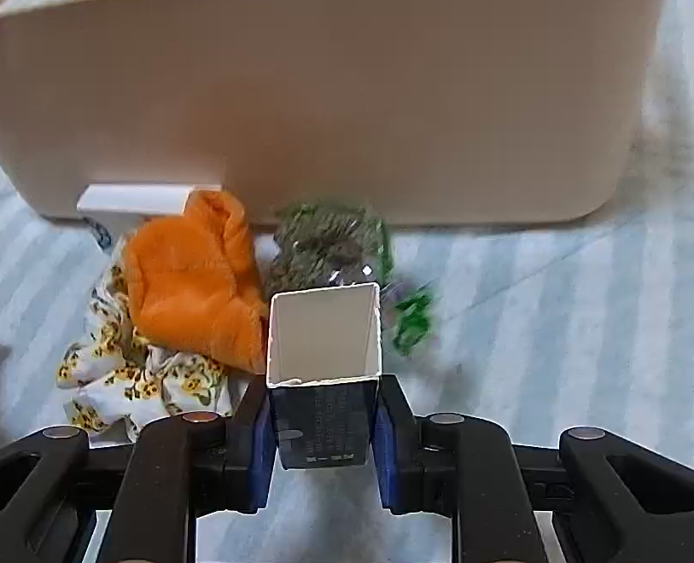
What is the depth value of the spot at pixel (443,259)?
About 23.5 cm
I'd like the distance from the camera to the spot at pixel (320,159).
About 21.4 cm
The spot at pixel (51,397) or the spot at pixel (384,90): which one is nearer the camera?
The spot at pixel (384,90)
